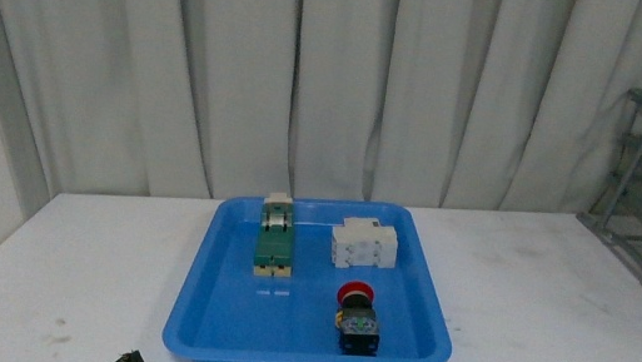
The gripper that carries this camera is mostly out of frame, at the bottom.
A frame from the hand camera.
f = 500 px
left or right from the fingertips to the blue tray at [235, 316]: left
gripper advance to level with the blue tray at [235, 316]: 34.7 cm
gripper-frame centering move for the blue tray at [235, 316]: 7.1 cm left, 25.1 cm down
